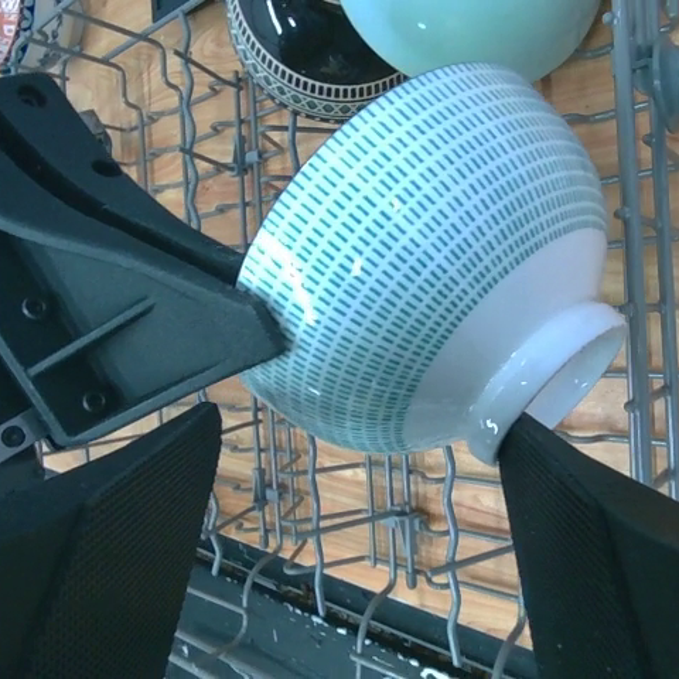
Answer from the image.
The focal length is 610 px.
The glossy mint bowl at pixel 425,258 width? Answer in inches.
3.7 in
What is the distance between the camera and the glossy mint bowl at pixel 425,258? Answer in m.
0.121 m
